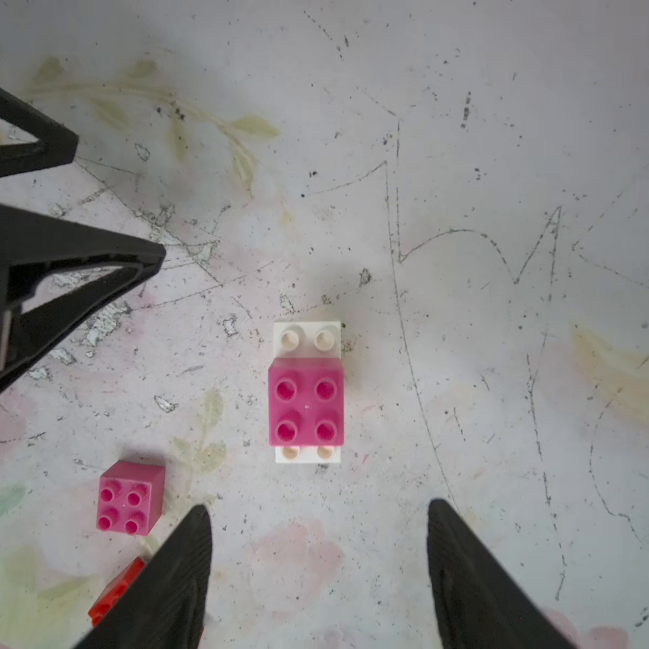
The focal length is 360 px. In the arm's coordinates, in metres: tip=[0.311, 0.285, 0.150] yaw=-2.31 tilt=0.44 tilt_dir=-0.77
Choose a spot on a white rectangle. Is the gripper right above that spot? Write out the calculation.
White rectangle: pixel (308, 336)
Spot straight below the gripper: (315, 448)
Gap right in the image ≈ -0.004 m
Gap up in the image ≈ 0.041 m
Image right, in the arm's axes = (cos(yaw), sin(yaw)) = (cos(-2.31), sin(-2.31)) = (-0.674, -0.739)
Image up, in the arm's axes = (-sin(yaw), cos(yaw)) = (0.739, -0.674)
Move = gap right × image right + gap up × image up = -0.004 × (-0.674, -0.739) + 0.041 × (0.739, -0.674) = (0.033, -0.025) m
Goal = tip + move = (0.311, 0.285) + (0.033, -0.025) = (0.344, 0.260) m
Length of the move = √(0.033² + (-0.025)²) = 0.041 m
Lined up (within 0.02 m)? 0.041 ≥ 0.02, so no
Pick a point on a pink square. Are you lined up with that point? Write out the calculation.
Pink square: pixel (305, 403)
Spot straight below the gripper: (315, 448)
Gap right in the image ≈ -0.004 m
Gap up in the image ≈ 0.016 m
Image right, in the arm's axes = (cos(yaw), sin(yaw)) = (cos(-2.31), sin(-2.31)) = (-0.674, -0.739)
Image up, in the arm's axes = (-sin(yaw), cos(yaw)) = (0.739, -0.674)
Move = gap right × image right + gap up × image up = -0.004 × (-0.674, -0.739) + 0.016 × (0.739, -0.674) = (0.015, -0.008) m
Goal = tip + move = (0.311, 0.285) + (0.015, -0.008) = (0.326, 0.277) m
Length of the move = √(0.015² + (-0.008)²) = 0.017 m
Lined up (within 0.02 m)? 0.017 < 0.02, so yes
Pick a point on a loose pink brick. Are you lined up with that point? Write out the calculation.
Loose pink brick: pixel (129, 497)
Spot straight below the gripper: (315, 448)
Gap right in the image ≈ -0.109 m
Gap up in the image ≈ -0.052 m
Image right, in the arm's axes = (cos(yaw), sin(yaw)) = (cos(-2.31), sin(-2.31)) = (-0.674, -0.739)
Image up, in the arm's axes = (-sin(yaw), cos(yaw)) = (0.739, -0.674)
Move = gap right × image right + gap up × image up = -0.109 × (-0.674, -0.739) + (-0.052) × (0.739, -0.674) = (0.035, 0.116) m
Goal = tip + move = (0.311, 0.285) + (0.035, 0.116) = (0.346, 0.401) m
Length of the move = √(0.035² + 0.116²) = 0.121 m
Lined up (within 0.02 m)? 0.121 ≥ 0.02, so no
